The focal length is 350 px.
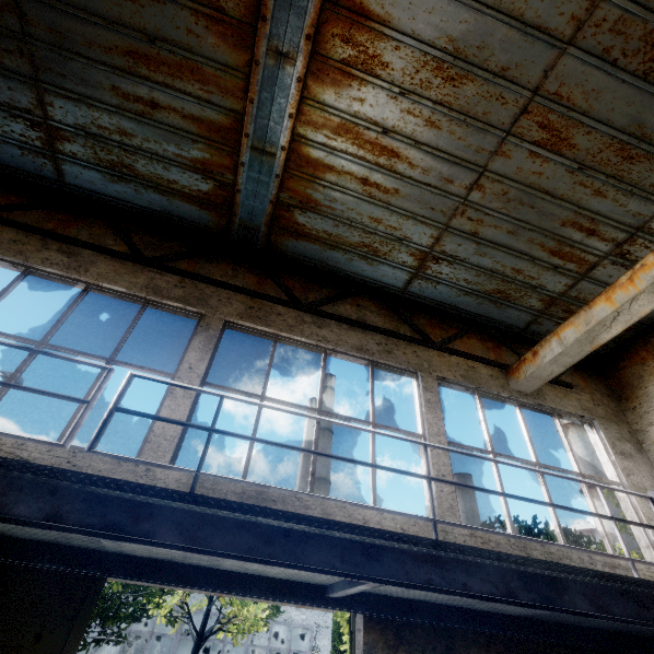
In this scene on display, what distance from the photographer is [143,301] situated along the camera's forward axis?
584 cm

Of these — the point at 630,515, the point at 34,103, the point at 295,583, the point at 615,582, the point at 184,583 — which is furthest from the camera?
the point at 630,515

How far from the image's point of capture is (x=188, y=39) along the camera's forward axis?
16.4ft

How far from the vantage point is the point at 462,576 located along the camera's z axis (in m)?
2.24

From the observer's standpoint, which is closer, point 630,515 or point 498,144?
point 498,144

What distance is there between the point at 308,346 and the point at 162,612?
51.6ft

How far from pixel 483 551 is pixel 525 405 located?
19.0 feet

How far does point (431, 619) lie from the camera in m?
3.79

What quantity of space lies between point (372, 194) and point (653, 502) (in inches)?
218

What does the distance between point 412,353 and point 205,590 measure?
5033 mm

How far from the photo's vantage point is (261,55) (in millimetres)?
5079

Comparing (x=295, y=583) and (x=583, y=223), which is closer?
(x=295, y=583)

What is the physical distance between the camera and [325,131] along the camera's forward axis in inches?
226

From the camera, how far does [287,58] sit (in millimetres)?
5094

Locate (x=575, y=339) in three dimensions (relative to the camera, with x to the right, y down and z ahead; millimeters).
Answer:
(4272, 215, 6111)

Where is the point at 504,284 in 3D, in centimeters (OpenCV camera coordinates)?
(379, -90, 757)

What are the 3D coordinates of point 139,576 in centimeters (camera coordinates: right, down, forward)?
(-177, 236, 324)

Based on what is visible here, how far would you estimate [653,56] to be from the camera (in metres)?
4.75

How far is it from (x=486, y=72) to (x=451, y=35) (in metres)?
0.71

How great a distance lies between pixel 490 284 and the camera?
299 inches

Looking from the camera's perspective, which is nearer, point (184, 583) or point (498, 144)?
point (184, 583)

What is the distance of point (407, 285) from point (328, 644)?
24668 mm

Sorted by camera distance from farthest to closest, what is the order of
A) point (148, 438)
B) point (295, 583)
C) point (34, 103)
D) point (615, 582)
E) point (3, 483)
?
point (34, 103), point (148, 438), point (295, 583), point (615, 582), point (3, 483)
